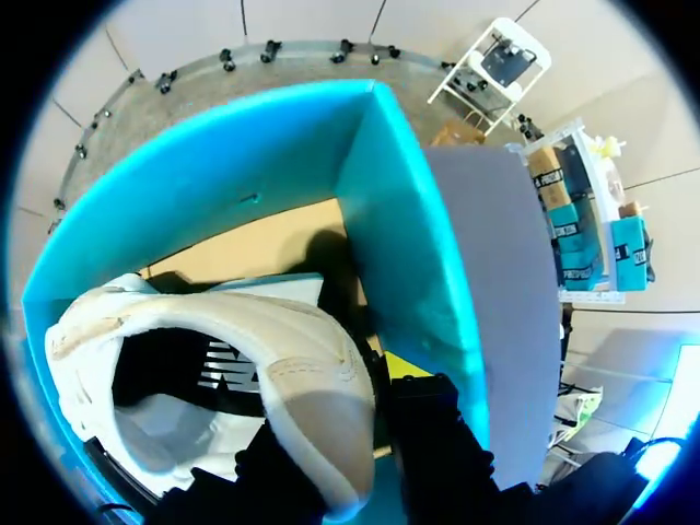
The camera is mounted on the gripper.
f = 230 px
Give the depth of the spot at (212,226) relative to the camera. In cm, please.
15.7 cm
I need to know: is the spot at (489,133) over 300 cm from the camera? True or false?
false
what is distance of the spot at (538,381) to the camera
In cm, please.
27.3 cm
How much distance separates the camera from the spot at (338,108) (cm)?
8.3 cm
